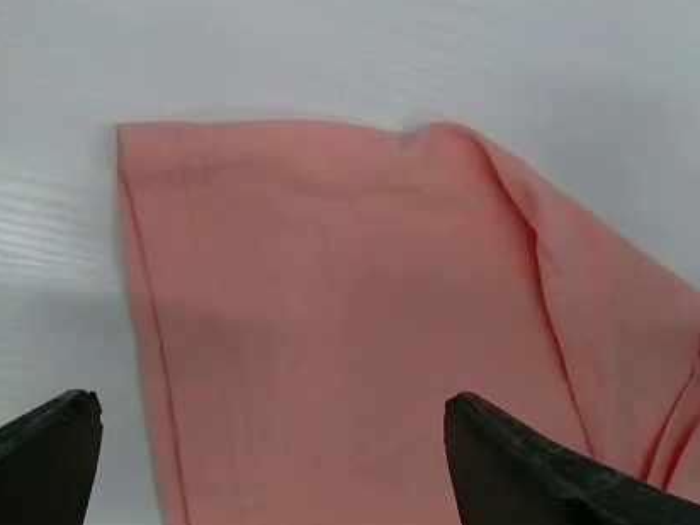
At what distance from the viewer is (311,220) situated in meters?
0.231

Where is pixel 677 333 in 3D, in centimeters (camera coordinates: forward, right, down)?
(27.4, 13.1, 2.9)

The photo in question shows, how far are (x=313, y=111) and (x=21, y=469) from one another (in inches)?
6.28

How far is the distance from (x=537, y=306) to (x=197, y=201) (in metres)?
0.132

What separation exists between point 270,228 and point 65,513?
12.5 centimetres

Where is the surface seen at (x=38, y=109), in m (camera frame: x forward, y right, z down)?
(0.204, -0.097, -0.048)

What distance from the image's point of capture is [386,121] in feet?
0.782

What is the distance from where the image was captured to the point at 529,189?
25.1 cm

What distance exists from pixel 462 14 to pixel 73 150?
14.2 cm

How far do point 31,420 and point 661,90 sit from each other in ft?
0.836

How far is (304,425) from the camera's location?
232 millimetres

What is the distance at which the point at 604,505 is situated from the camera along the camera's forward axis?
0.082m

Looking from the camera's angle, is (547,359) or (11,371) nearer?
(11,371)

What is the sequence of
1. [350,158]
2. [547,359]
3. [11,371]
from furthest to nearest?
[547,359] → [350,158] → [11,371]

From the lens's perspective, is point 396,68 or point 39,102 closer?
point 39,102

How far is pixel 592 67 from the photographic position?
0.262m

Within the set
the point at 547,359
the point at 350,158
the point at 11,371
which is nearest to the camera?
the point at 11,371

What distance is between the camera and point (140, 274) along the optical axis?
215mm

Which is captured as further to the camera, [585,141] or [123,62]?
[585,141]

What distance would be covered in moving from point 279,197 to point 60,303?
80 millimetres

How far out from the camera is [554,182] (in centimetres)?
25.9

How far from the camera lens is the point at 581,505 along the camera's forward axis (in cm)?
8.2

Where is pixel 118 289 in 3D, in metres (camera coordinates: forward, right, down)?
(0.213, -0.076, 0.009)
